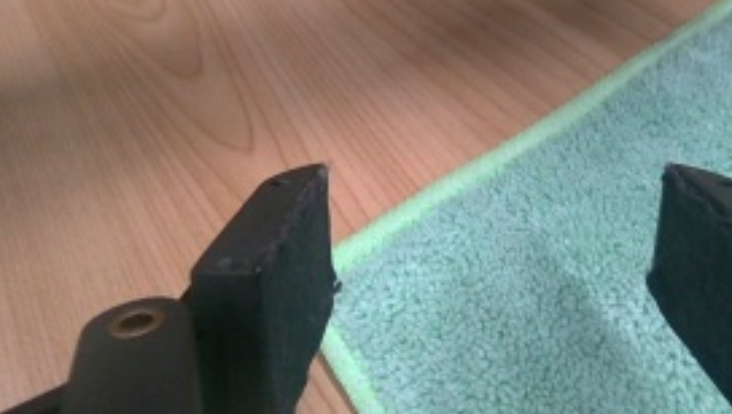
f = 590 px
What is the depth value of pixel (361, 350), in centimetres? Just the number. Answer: 13.2
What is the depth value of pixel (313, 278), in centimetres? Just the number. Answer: 9.0
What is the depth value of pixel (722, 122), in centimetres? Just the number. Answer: 14.8
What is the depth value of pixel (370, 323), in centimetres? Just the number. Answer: 13.5
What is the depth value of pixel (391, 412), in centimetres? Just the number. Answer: 12.4
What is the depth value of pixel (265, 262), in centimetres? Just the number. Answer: 7.0
